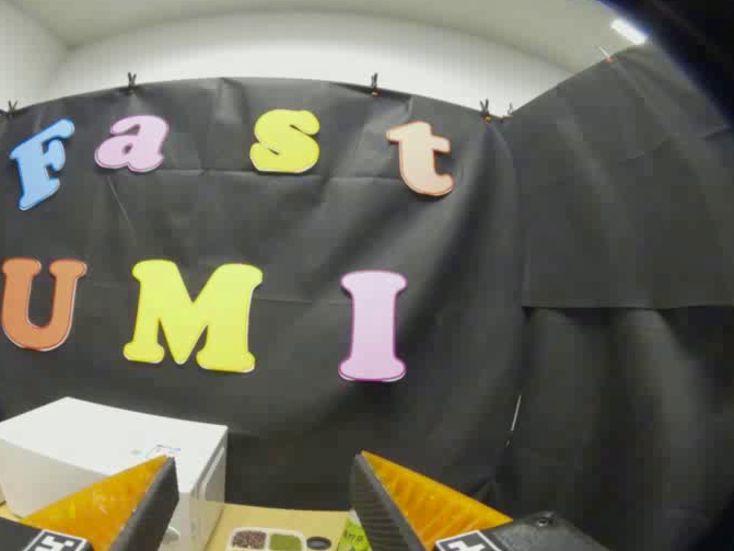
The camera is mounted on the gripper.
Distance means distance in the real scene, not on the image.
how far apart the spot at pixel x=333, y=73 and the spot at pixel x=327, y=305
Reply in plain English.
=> They're about 0.849 meters apart.
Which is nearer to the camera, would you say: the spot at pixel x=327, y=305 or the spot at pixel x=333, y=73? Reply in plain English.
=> Should be the spot at pixel x=327, y=305.
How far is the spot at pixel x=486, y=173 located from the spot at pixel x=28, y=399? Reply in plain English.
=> Close to 1.569 meters.
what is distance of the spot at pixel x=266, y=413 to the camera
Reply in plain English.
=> 0.770 meters or so.
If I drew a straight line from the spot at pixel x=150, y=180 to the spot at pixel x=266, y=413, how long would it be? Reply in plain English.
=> I'd say 0.779 meters.
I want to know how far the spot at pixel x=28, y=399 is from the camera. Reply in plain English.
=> I'd estimate 0.589 meters.
